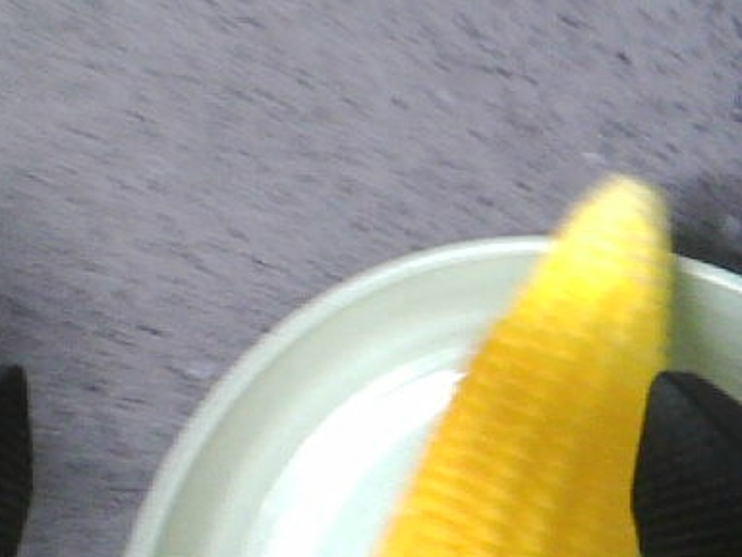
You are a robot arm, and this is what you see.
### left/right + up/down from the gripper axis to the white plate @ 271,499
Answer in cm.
In gripper coordinates, pointing the fingers straight at the white plate @ 271,499 calls for a shift of 1.6 cm to the left and 8.2 cm down.

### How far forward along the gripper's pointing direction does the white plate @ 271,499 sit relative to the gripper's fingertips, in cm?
The approach-axis offset between the TCP and the white plate @ 271,499 is 9.2 cm.

